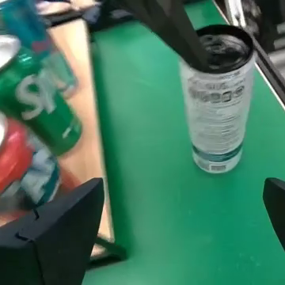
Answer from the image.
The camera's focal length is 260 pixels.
<question>To center the white-and-blue beverage can at pixel (217, 103) on the gripper's axis, what sideways and vertical motion is required? Reply in plain English.</question>
<answer>34 millimetres to the right and 17 millimetres up, then it's aligned.</answer>
<question>How much approach distance remains between the fingertips and the white-and-blue beverage can at pixel (217, 103)? Tell me briefly.</question>
<answer>About 105 millimetres.</answer>
